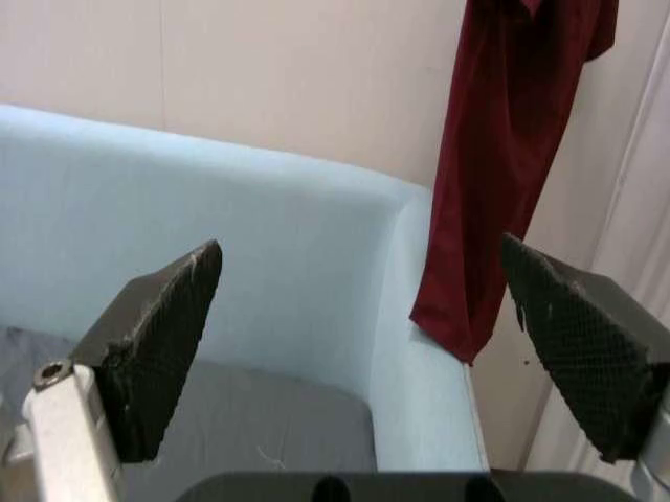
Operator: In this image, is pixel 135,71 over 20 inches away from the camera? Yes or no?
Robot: yes
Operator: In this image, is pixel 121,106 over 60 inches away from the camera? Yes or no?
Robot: no
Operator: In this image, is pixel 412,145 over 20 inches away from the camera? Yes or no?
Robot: yes
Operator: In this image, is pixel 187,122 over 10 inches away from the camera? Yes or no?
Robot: yes
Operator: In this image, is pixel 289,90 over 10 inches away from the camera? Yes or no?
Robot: yes
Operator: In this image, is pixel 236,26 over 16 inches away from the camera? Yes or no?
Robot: yes
